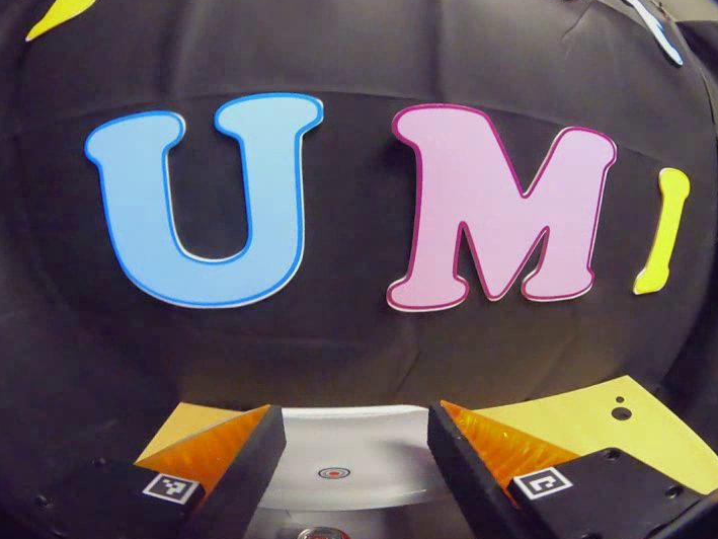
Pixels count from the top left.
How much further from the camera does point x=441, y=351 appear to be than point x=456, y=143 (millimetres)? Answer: 140
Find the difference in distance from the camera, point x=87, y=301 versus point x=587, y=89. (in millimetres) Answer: 74
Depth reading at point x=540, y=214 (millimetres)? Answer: 399
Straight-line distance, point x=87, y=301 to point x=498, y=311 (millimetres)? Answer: 678
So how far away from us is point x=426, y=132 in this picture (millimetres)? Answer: 349
